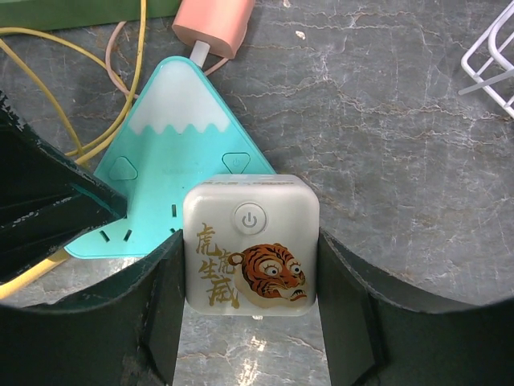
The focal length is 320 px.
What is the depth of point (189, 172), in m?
0.181
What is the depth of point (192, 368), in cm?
21.8
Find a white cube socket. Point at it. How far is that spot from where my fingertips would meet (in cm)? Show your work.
Where the fingertips would meet: at (251, 237), depth ≈ 14.9 cm
White cube socket: at (252, 224), depth ≈ 12.3 cm
Forward = object depth − fingertip depth = 12.3 − 14.9 = -2.6 cm
Right of the fingertips ≈ 0.1 cm
Down from the fingertips ≈ -0.9 cm
Total distance = √(forward² + right² + down²) = √((-2.6)² + 0.1² + (-0.9)²) = 2.8 cm
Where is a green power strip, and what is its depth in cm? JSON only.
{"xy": [43, 15], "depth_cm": 20.1}
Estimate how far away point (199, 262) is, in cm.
12.4
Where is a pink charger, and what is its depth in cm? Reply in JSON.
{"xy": [217, 23], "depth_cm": 19.6}
